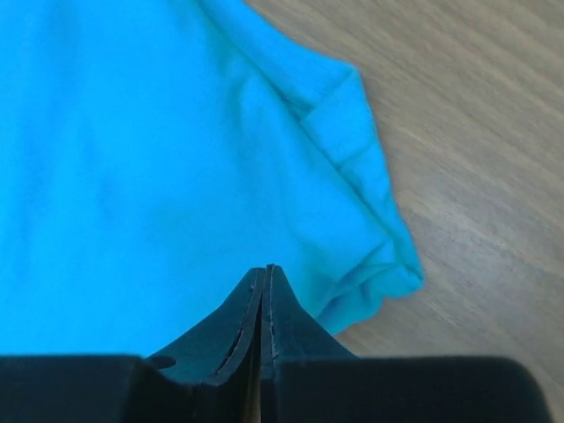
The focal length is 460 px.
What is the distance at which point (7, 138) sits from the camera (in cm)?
18.6

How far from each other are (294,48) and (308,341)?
0.437 ft

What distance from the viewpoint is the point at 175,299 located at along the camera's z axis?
185 mm

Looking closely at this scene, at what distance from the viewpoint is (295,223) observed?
17.0cm

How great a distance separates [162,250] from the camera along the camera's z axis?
18.4 centimetres

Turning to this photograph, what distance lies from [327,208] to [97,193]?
9.3cm

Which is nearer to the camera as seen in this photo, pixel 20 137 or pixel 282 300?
pixel 282 300

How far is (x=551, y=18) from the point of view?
0.173m

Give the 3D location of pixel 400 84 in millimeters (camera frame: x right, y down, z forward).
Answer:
(48, -51, 183)

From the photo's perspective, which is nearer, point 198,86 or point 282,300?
point 282,300

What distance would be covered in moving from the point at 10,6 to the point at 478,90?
0.186 meters

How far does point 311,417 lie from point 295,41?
177 millimetres

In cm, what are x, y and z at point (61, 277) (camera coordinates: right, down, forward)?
(-9.1, 2.7, 18.6)

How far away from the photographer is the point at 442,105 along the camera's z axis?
18.1cm

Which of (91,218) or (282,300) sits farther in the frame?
(91,218)

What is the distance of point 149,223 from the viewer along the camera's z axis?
7.19 inches

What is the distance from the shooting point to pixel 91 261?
0.608 feet

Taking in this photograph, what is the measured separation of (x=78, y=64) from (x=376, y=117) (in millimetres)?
119

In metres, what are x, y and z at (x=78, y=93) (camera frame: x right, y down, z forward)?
(-0.080, -0.046, 0.179)

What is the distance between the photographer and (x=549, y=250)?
181 millimetres

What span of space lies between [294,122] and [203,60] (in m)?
0.041
